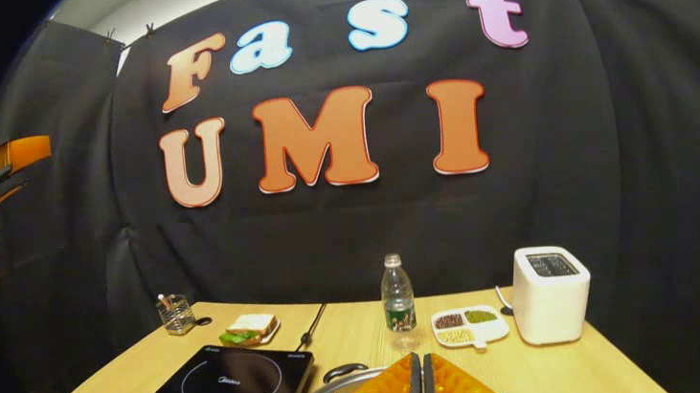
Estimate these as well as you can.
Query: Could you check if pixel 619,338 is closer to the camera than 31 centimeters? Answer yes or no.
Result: no
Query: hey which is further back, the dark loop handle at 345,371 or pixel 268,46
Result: I'd go with pixel 268,46.
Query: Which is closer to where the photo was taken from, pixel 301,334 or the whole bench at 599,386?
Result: The whole bench at 599,386 is nearer.
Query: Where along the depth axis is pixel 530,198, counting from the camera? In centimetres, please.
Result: 75.3 centimeters or so.
